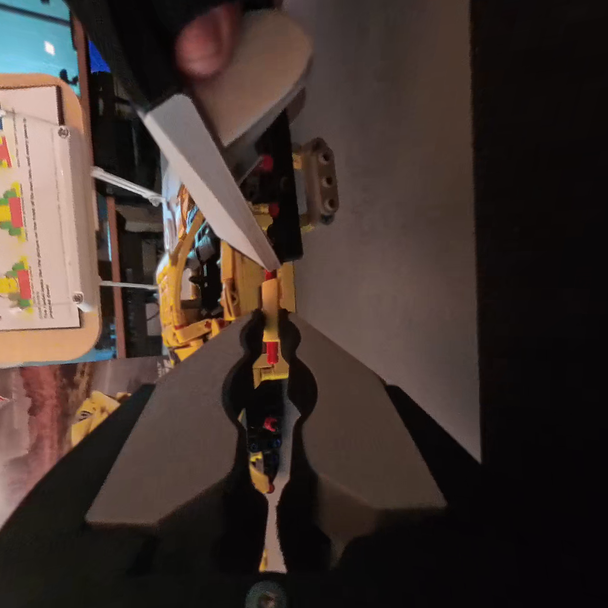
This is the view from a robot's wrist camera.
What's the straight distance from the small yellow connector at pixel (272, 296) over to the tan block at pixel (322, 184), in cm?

4.5

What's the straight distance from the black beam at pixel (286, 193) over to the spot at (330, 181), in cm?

1.7

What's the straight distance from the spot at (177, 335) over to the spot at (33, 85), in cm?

43.4

